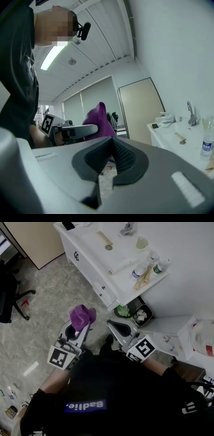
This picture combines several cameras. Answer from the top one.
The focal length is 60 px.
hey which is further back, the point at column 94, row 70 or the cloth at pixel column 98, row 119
I'd go with the point at column 94, row 70.
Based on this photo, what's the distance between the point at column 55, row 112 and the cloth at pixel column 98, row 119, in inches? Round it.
That's roughly 207 inches.
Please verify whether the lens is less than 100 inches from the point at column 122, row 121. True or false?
True.
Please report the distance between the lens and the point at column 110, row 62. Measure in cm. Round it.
Looks like 204 centimeters.
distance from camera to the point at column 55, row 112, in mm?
3916 millimeters from the camera.
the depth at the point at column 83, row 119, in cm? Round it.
The camera is 296 centimeters from the point at column 83, row 119.
